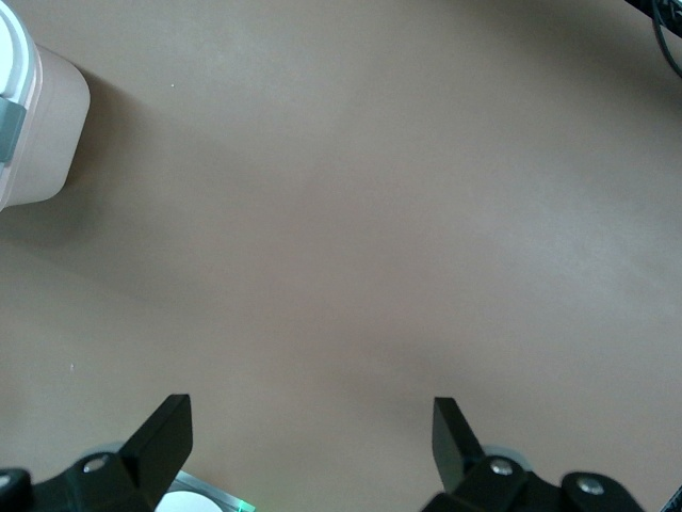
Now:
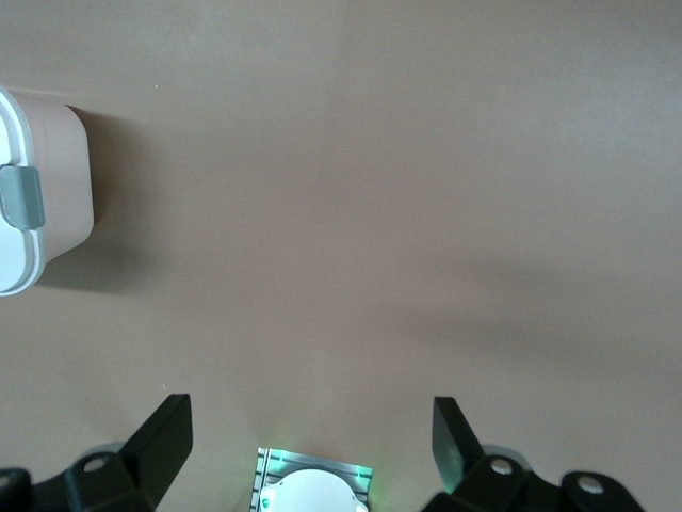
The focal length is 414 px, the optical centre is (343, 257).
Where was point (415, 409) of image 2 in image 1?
[314, 456]
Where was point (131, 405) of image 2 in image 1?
[28, 377]
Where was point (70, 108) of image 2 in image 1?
[84, 76]
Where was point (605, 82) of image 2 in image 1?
[552, 212]
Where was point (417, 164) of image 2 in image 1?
[382, 229]
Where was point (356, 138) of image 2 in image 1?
[336, 189]
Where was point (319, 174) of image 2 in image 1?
[294, 210]
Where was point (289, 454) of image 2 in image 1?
hidden
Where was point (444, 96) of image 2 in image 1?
[422, 180]
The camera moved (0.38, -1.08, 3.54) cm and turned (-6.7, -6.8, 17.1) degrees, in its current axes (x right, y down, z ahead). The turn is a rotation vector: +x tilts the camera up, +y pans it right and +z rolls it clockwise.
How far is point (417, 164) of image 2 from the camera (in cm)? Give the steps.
Same point in image 1: (382, 229)
Lens distortion: small
Without the rotation = (382, 229) rotated by (6.7, 6.8, -17.1) degrees = (415, 161)
Parallax in y = 161 - 164 = -3 px, too small to triangulate
Estimated depth ~ 53.9 cm
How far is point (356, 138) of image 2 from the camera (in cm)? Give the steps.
Same point in image 1: (336, 189)
Lens distortion: small
Without the rotation = (336, 189) rotated by (6.7, 6.8, -17.1) degrees = (357, 136)
Parallax in y = 136 - 138 = -2 px, too small to triangulate
Estimated depth ~ 53.3 cm
